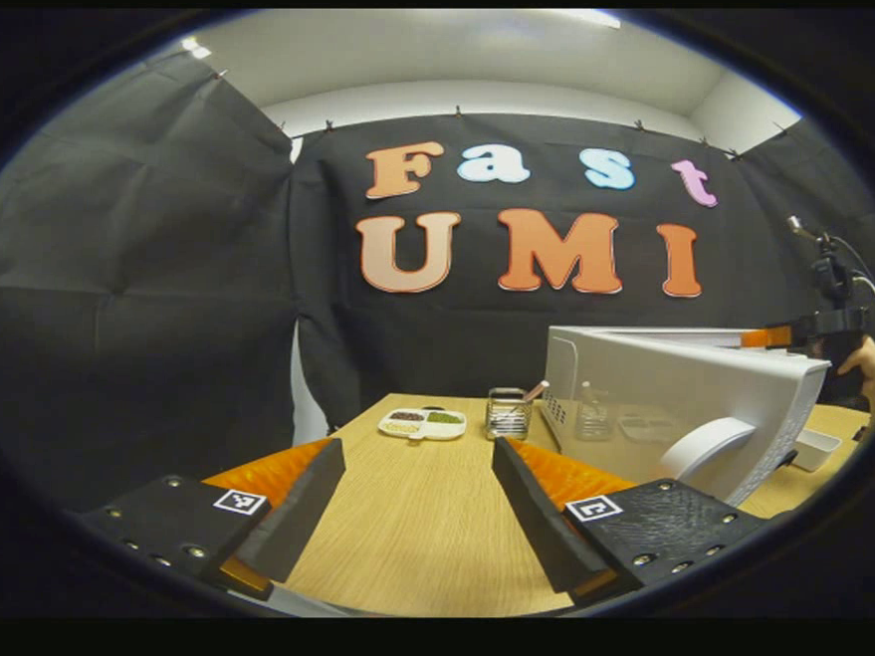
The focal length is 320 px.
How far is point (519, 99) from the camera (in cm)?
113.1
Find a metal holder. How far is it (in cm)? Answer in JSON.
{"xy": [508, 414], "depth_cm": 54.3}
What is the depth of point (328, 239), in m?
1.107
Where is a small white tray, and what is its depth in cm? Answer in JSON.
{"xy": [410, 429], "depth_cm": 54.5}
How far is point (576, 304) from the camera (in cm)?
85.4
